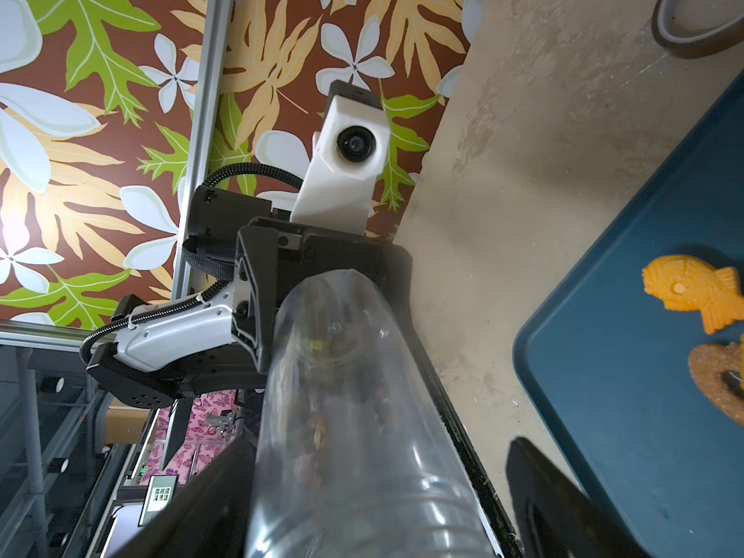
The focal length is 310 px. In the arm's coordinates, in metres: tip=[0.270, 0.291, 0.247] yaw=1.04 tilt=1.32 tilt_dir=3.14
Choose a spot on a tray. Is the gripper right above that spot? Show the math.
Tray: at (707, 489)
Going straight down, the gripper lands at: (379, 456)
Error right in the picture ≈ -0.016 m, after correcting for the viewing angle (in raw pixels, the point is right of the landing spot)
Error up in the picture ≈ -0.010 m
Picture right, in the arm's axes = (cos(yaw), sin(yaw)) = (cos(1.04), sin(1.04)) = (0.506, 0.862)
Picture up, in the arm's axes = (-sin(yaw), cos(yaw)) = (-0.862, 0.506)
Move = error right × picture right + error up × picture up = -0.016 × (0.506, 0.862) + (-0.010) × (-0.862, 0.506) = (0.001, -0.019) m
Goal = tip + move = (0.270, 0.291) + (0.001, -0.019) = (0.271, 0.272) m
Distance to move = √(0.001² + (-0.019)²) = 0.019 m
Lined up (within 0.02 m)? 0.019 < 0.02, so yes
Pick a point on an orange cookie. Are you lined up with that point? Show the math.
Orange cookie: at (716, 370)
Going straight down, the gripper lands at: (379, 456)
Error right in the picture ≈ 0.017 m
Error up in the picture ≈ 0.050 m
Picture right, in the arm's axes = (cos(yaw), sin(yaw)) = (cos(1.04), sin(1.04)) = (0.506, 0.862)
Picture up, in the arm's axes = (-sin(yaw), cos(yaw)) = (-0.862, 0.506)
Move = error right × picture right + error up × picture up = 0.017 × (0.506, 0.862) + 0.050 × (-0.862, 0.506) = (-0.034, 0.040) m
Goal = tip + move = (0.270, 0.291) + (-0.034, 0.040) = (0.236, 0.331) m
Distance to move = √((-0.034)² + 0.040²) = 0.052 m
Lined up (within 0.02 m)? 0.052 ≥ 0.02, so no
